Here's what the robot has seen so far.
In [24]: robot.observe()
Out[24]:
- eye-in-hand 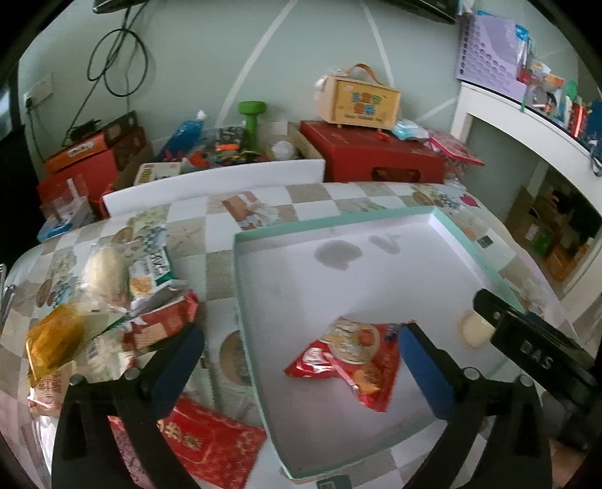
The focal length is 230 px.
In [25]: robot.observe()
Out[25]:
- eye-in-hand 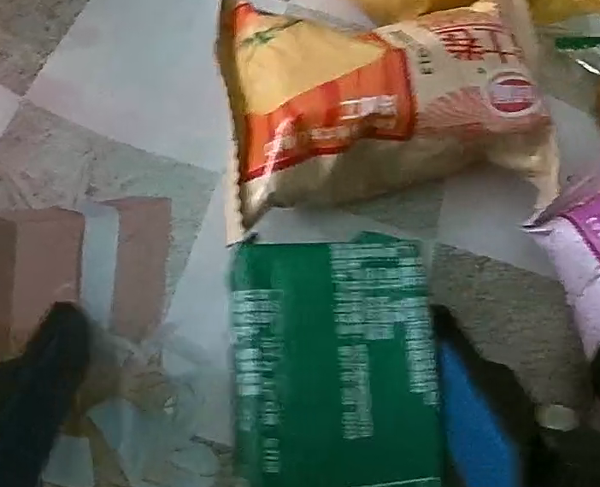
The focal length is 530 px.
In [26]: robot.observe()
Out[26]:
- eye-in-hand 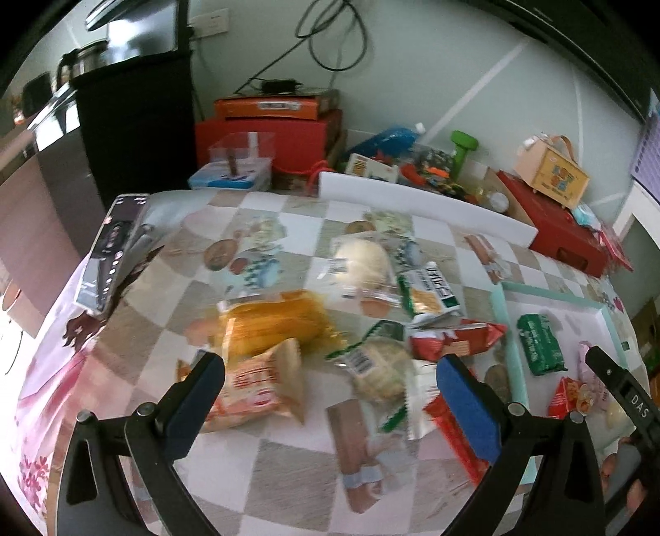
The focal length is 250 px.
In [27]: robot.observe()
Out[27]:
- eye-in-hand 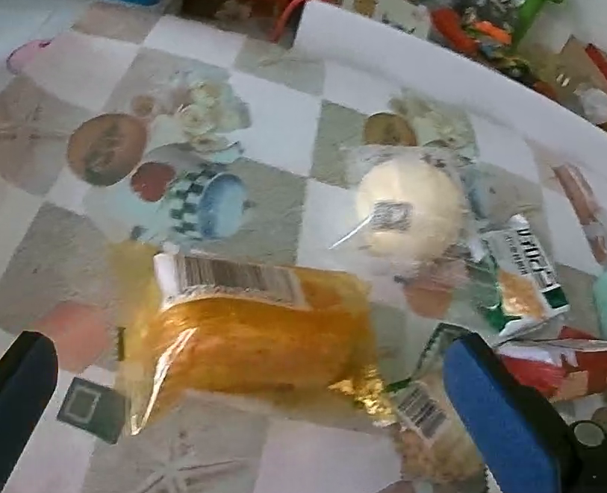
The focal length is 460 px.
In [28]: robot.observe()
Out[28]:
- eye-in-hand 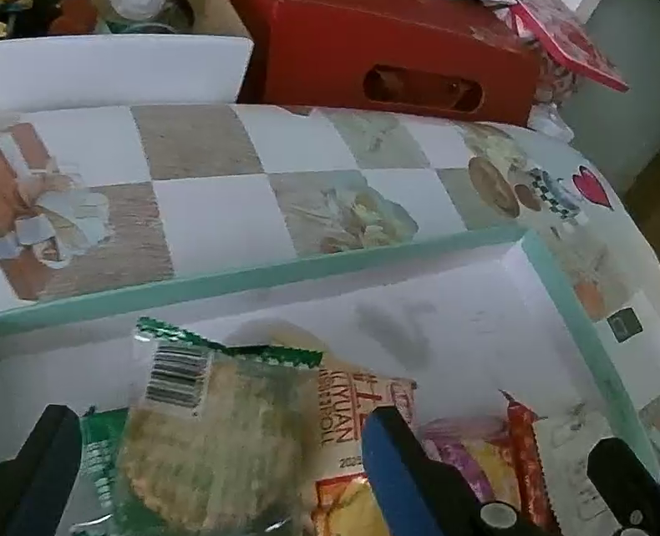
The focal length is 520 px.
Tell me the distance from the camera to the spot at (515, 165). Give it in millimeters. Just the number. 382
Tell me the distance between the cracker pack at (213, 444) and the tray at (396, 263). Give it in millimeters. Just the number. 141
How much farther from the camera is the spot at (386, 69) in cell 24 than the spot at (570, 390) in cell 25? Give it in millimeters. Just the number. 353
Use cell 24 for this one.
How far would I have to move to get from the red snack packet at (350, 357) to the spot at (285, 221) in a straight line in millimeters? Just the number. 207
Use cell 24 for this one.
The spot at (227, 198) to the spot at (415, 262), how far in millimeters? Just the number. 275
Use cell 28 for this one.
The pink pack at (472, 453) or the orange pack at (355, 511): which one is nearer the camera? orange pack
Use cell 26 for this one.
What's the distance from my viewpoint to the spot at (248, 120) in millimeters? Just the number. 423
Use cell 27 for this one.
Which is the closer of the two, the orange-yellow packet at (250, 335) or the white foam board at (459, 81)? orange-yellow packet
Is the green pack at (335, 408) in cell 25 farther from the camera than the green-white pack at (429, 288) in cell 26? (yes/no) No.
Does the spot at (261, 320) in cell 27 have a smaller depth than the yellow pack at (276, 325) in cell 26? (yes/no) Yes.
